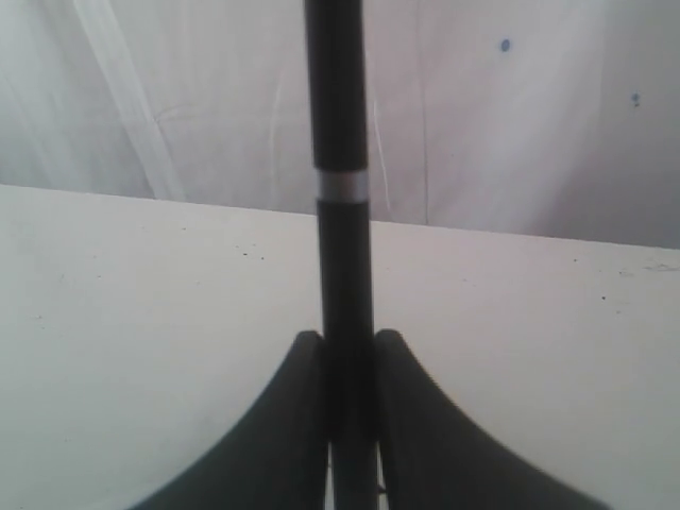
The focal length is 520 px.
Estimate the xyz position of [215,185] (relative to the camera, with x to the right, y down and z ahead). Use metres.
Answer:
(-0.174, -0.066, 0.736)

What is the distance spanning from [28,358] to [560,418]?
400 millimetres

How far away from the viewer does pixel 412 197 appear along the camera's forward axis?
615mm

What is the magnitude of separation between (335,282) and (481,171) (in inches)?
19.30

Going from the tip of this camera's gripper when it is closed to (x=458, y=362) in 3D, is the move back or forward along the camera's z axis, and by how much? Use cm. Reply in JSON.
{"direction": "forward", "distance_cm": 24.2}

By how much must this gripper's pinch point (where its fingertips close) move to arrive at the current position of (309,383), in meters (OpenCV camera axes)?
(-0.007, -0.007, -0.027)

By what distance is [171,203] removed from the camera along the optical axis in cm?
62.3

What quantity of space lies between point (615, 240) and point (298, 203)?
372 millimetres

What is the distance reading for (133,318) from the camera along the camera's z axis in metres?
0.45

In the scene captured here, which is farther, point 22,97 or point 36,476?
point 22,97

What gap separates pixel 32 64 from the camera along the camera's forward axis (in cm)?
75.6

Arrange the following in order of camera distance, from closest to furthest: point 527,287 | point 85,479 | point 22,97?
point 85,479, point 527,287, point 22,97

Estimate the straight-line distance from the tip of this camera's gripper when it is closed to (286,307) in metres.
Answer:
0.32

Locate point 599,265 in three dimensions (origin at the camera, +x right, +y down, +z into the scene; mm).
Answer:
(210, 27, 427)

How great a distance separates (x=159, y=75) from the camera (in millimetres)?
669

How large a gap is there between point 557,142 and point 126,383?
1.412 ft

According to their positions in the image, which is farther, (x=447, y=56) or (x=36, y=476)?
(x=447, y=56)

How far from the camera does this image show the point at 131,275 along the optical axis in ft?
1.66

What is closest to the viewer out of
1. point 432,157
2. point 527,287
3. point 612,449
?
point 612,449

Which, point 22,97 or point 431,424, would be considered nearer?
point 431,424

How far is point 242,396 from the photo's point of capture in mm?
362

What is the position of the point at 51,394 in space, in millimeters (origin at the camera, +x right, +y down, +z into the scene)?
(-212, 120, 390)

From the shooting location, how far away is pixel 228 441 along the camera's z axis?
77 millimetres

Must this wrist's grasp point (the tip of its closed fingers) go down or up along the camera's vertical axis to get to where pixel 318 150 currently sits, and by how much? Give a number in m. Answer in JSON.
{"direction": "up", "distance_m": 0.048}

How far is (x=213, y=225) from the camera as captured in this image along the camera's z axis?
0.57 metres

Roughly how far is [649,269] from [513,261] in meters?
0.10

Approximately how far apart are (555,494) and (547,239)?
436 mm
